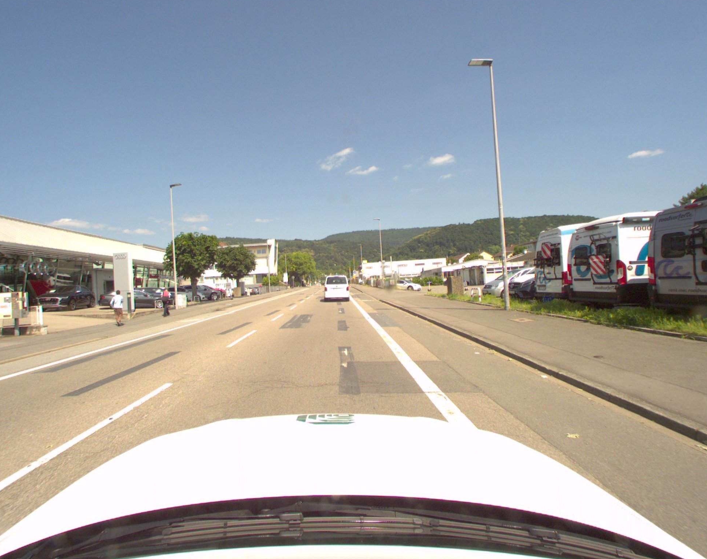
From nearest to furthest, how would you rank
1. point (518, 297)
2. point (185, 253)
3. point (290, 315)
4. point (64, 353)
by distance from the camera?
point (64, 353) < point (518, 297) < point (290, 315) < point (185, 253)

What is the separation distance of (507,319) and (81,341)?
14171 mm

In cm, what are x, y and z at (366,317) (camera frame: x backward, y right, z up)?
(-1507, 46, -156)

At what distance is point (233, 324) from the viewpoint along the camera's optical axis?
13.9 metres

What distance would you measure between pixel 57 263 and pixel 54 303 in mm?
5350

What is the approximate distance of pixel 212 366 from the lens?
6527 millimetres

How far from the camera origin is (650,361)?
5707mm

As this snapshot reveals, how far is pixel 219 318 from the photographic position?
17.4 m

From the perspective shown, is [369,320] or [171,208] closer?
[369,320]

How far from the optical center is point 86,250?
91.4 feet

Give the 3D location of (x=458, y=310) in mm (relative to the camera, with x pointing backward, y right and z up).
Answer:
(-14671, 4107, -1229)

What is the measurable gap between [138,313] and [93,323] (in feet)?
8.61

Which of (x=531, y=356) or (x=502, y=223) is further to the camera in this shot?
(x=502, y=223)

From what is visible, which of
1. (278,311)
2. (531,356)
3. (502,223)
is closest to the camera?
(531,356)

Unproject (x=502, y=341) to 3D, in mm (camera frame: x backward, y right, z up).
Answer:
(-7947, 3148, -1314)

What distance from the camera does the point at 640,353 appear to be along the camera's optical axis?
20.2 ft

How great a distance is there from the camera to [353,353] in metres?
7.52

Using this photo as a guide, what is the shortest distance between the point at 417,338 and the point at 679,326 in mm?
4970

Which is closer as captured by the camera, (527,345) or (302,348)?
(527,345)

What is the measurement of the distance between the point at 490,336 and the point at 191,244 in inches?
1026

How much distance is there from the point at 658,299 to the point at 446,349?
16.2 feet

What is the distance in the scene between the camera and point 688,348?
20.5ft

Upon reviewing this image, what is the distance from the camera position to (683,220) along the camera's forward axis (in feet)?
26.1
